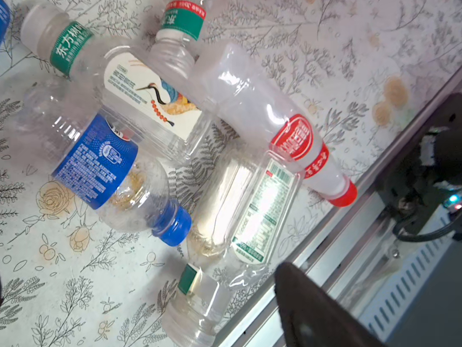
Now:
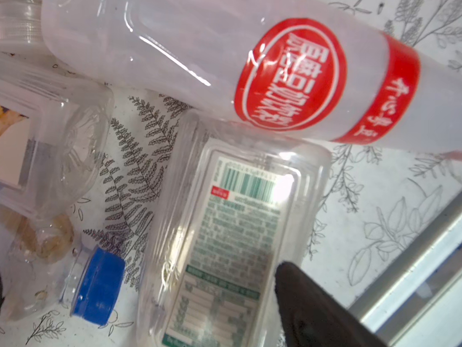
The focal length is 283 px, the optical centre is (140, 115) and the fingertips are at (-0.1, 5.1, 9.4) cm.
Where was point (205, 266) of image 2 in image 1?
[258, 206]
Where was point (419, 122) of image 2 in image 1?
[324, 173]
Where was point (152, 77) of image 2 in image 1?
[241, 117]
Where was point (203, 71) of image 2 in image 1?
[264, 123]
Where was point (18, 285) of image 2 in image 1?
[148, 200]
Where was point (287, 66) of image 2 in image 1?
[295, 132]
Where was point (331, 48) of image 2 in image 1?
[309, 131]
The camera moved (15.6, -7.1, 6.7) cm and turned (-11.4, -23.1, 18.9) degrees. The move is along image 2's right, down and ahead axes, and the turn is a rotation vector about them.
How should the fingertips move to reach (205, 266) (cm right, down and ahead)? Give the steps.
Same point in image 1: (258, 206)
Lens distortion: small
With the camera's turn undone = (258, 206) rotated by (11.4, 23.1, -18.9) degrees = (444, 89)
Disparity in x = 444 − 205 = 239 px
Pixels from centre = 444 − 140 = 304 px
Depth = (focal length × move right − pixels from centre × move ahead) / disparity = (283 × 15.6 − 304 × 6.7) / 239 = (4414.8 − 2036.8) / 239 = 2378 / 239 = 9.9 cm
Right of the camera ≈ 2.3 cm
Down from the camera ≈ 4.9 cm
From the fingertips = (right, down, depth) − fingertips = (2.3, 4.9, 9.9) − (-0.1, 5.1, 9.4) = (2.4, -0.2, 0.5) cm
Would closing now pinch that exact spot? maybe
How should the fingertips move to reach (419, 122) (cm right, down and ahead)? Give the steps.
Same point in image 1: (324, 173)
Lens distortion: small
With the camera's turn undone = (324, 173) rotated by (11.4, 23.1, -18.9) degrees = (565, 11)
Disparity in x = 565 − 419 = 146 px
Pixels from centre = 565 − 140 = 425 px
Depth = (focal length × move right − pixels from centre × move ahead) / disparity = (283 × 15.6 − 425 × 6.7) / 146 = (4414.8 − 2847.5) / 146 = 1567.3 / 146 = 10.7 cm
Right of the camera = (x − centre x) × depth / focal length = (419 − 140) × 10.7 / 283 = 10.5 cm
Down from the camera = (y − centre y) × depth / focal length = (122 − 115) × 10.7 / 283 = 0.3 cm
From the fingertips = (right, down, depth) − fingertips = (10.5, 0.3, 10.7) − (-0.1, 5.1, 9.4) = (10.6, -4.8, 1.3) cm
Would closing now pinch that exact spot? no
